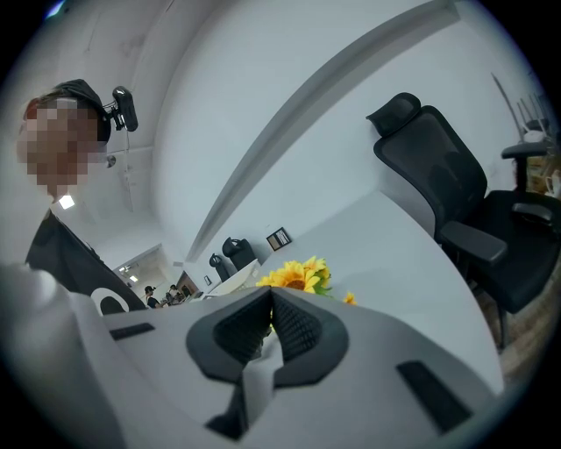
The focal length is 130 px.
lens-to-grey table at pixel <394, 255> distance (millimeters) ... 241
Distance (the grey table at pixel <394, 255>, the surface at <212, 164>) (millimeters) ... 1230
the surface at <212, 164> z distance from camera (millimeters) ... 977
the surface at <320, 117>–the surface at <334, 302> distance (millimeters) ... 931
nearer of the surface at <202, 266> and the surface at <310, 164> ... surface at <310, 164>
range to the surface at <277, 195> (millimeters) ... 1003
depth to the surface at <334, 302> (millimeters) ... 76
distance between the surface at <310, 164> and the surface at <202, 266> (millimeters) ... 2502
